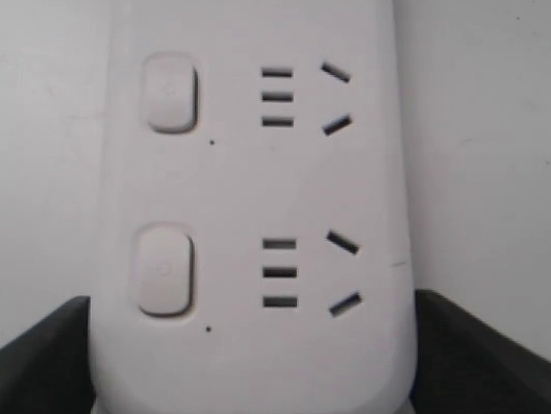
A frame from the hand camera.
Alignment to the power strip seen at (249,196), two components please: lateral and vertical. Give it in centimetres. Answer in JSON. Use signs: + is right and down.
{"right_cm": -0.1, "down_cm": -3.8}

